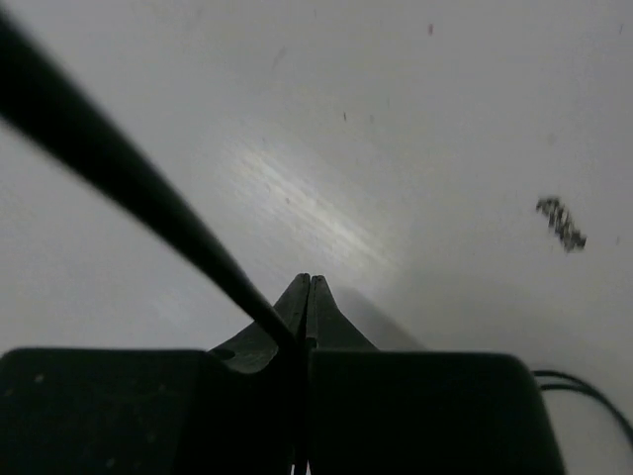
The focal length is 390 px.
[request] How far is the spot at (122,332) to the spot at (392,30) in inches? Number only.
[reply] 8.9
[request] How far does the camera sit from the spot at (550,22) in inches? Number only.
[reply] 7.7
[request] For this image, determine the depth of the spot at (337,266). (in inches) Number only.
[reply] 7.9
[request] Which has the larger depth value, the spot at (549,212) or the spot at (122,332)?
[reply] spot at (122,332)
